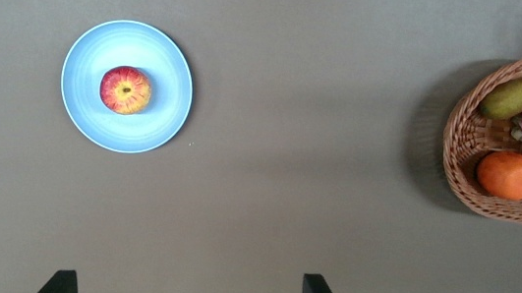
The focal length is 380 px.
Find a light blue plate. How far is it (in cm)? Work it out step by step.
Pixel: (111, 44)
Edge pixels: (61, 87), (192, 87)
Size in pixels = 192 - 61 = 131 px
True size ≈ 19.8 cm
Depth = focal length × true size / size in pixels = 380 × 19.8 / 131 = 57.4 cm
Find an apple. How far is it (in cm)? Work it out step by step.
Pixel: (125, 86)
Edge pixels: (99, 90), (150, 90)
Size in pixels = 150 - 99 = 51 px
True size ≈ 7.1 cm
Depth = focal length × true size / size in pixels = 380 × 7.1 / 51 = 52.9 cm
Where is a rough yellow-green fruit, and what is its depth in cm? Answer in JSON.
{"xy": [504, 102], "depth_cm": 52.1}
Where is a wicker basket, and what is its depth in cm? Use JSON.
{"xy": [472, 135], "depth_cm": 58.5}
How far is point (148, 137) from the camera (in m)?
0.597
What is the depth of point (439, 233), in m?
0.646
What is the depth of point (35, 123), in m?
0.612
